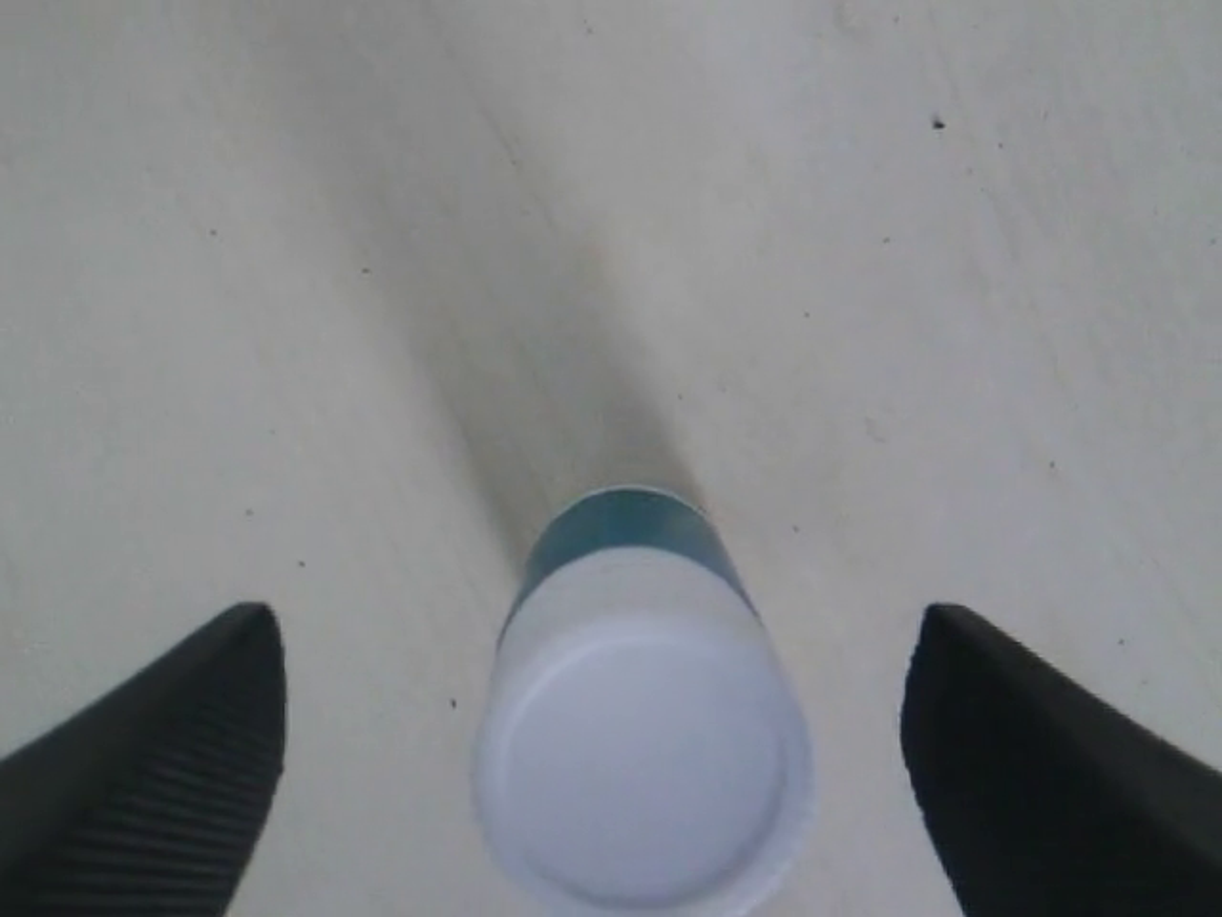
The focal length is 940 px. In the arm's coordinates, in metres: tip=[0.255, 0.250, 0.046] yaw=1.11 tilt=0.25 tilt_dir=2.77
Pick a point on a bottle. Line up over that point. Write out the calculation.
Bottle: pixel (648, 751)
Spot straight below the gripper: (604, 669)
Error right in the picture: about 0.004 m
Error up in the picture: about 0.000 m
Picture right, in the arm's axes = (cos(yaw), sin(yaw)) = (cos(1.11), sin(1.11)) = (0.445, 0.896)
Picture up, in the arm's axes = (-sin(yaw), cos(yaw)) = (-0.896, 0.445)
Move = error right * picture right + error up * picture up = 0.004 * (0.445, 0.896) + 0.000 * (-0.896, 0.445) = (0.002, 0.004) m
Goal = tip + move = (0.255, 0.250) + (0.002, 0.004) = (0.257, 0.254) m
Length of the move = sqrt(0.002^2 + 0.004^2) = 0.004 m
Lined up already (within 0.02 m)? 0.004 < 0.02, so yes
